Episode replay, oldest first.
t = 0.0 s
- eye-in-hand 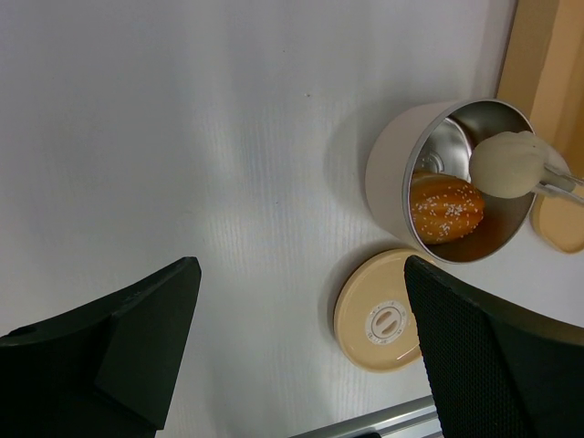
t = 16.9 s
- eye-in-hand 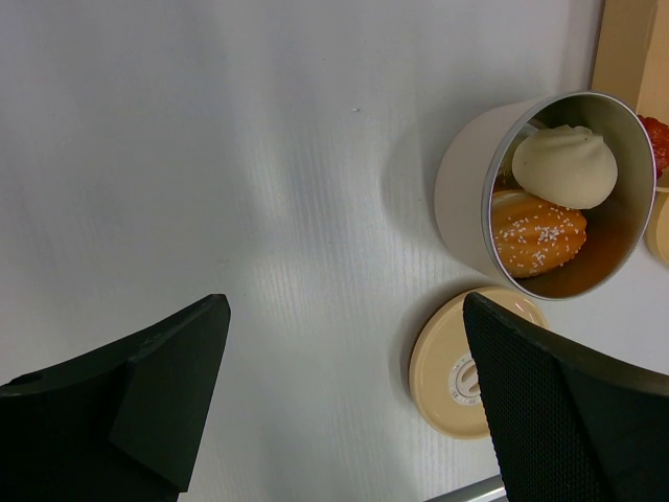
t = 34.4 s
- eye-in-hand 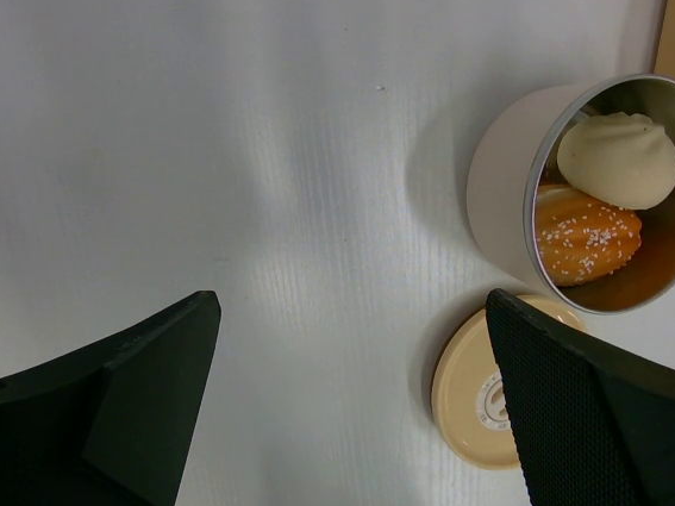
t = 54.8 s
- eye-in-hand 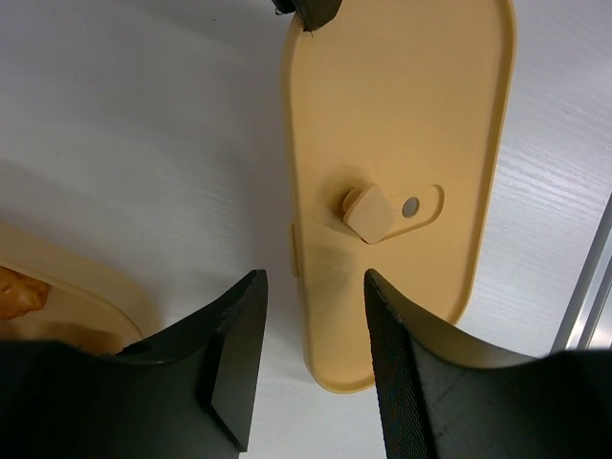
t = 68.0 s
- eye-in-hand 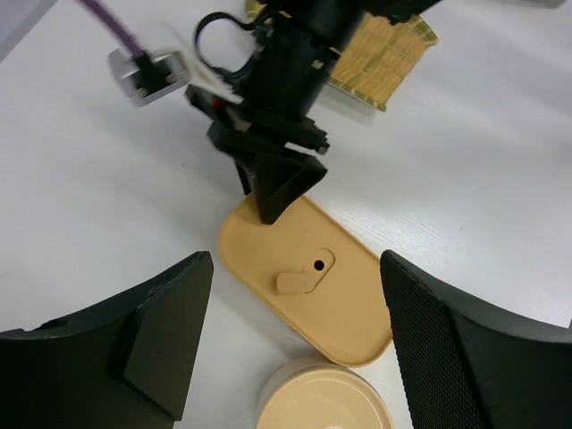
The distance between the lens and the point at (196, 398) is 33 cm.
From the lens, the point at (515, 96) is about 45 cm away.
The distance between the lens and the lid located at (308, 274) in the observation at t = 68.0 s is 32 cm.
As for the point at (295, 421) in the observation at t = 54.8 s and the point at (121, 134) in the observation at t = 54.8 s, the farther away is the point at (295, 421) in the observation at t = 54.8 s.
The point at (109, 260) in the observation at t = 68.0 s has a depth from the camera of 35 cm.
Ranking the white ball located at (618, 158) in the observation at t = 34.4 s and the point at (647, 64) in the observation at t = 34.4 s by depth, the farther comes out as the point at (647, 64) in the observation at t = 34.4 s.
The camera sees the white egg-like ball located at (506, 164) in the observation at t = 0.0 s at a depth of 22 cm.
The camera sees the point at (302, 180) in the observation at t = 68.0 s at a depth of 30 cm.
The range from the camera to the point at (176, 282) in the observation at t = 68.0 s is 11 cm.
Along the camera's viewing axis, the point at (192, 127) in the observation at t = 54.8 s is 17 cm out.
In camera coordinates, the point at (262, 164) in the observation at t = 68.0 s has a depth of 26 cm.
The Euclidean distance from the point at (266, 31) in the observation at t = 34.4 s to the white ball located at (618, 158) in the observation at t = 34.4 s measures 18 cm.
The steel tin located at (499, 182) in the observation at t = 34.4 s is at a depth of 23 cm.
